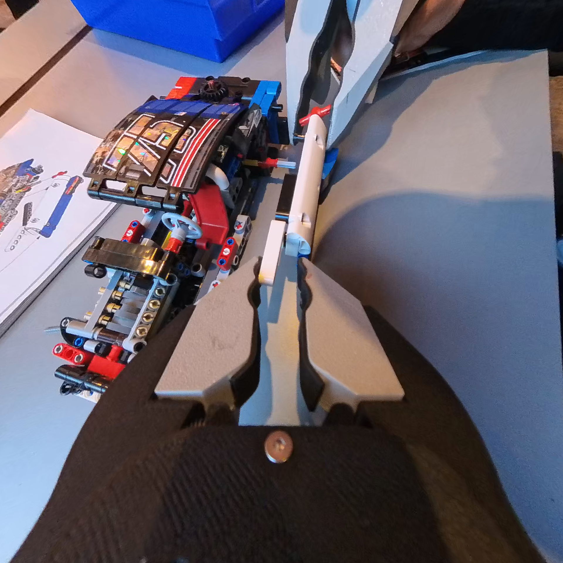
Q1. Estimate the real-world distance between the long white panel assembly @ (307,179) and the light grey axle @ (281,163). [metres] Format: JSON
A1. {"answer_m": 0.058}

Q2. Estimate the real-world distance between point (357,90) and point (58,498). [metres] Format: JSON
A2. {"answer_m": 0.218}

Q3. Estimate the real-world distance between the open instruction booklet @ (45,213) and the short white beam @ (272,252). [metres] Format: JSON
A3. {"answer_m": 0.239}

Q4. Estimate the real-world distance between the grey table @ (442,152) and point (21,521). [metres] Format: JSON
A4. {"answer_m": 0.382}

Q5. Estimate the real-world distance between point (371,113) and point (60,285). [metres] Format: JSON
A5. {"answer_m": 0.315}

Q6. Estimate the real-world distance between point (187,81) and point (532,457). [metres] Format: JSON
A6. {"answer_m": 0.340}

